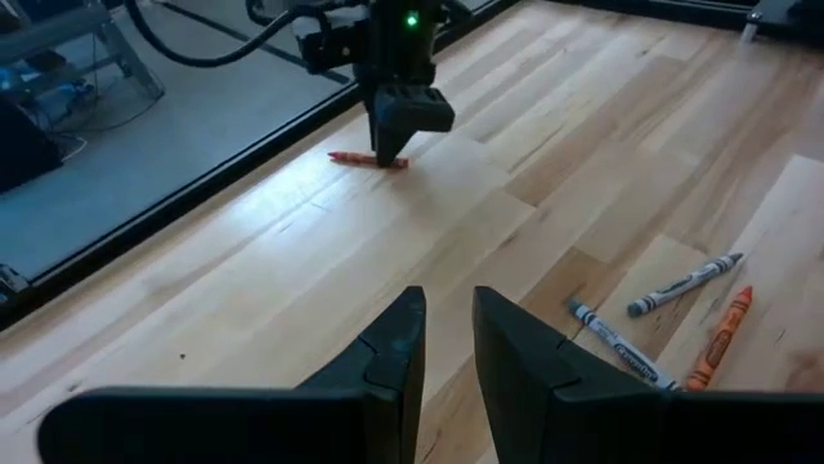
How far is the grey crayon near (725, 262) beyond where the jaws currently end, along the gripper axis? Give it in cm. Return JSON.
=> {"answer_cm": 16.5}
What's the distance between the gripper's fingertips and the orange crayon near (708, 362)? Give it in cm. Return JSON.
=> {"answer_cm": 21.7}
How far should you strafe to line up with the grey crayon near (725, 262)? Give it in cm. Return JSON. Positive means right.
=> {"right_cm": 20.3}
